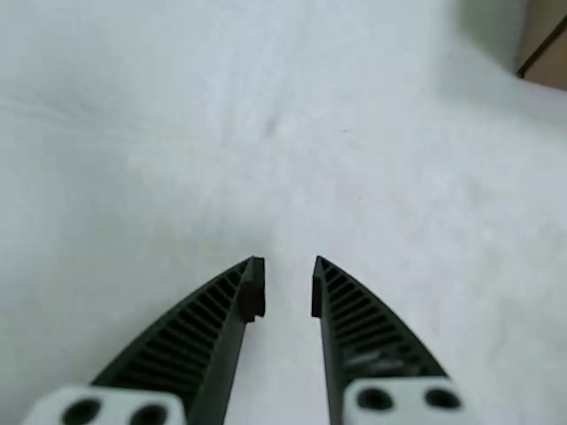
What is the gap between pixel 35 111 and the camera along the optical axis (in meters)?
0.181

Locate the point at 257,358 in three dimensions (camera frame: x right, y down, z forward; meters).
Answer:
(-0.010, 0.055, 0.149)

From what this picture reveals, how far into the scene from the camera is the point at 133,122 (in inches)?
7.05

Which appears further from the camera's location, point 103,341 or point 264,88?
point 264,88

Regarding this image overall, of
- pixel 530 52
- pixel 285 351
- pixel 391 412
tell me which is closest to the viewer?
pixel 391 412

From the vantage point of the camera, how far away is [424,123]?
0.178 m

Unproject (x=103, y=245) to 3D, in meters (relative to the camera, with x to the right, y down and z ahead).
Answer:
(-0.073, 0.014, 0.162)

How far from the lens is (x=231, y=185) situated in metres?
0.170

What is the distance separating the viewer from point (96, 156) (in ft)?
0.572

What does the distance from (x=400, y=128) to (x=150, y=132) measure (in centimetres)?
11.1

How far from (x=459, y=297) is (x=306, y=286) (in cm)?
5.9

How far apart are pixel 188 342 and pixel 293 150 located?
103 millimetres

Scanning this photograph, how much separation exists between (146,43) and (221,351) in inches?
6.23

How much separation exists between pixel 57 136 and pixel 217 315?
0.404 feet

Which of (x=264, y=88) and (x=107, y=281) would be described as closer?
(x=107, y=281)

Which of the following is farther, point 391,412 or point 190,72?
point 190,72

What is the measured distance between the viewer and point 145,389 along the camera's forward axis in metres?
0.080

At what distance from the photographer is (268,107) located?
18.1 centimetres

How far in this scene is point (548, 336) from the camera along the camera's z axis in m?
0.151

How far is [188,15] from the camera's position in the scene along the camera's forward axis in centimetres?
19.7

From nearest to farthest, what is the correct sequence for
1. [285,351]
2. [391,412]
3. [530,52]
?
[391,412] < [285,351] < [530,52]

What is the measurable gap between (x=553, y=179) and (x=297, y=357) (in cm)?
13.0

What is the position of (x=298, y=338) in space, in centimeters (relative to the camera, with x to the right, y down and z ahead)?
(0.5, 4.8, 15.1)
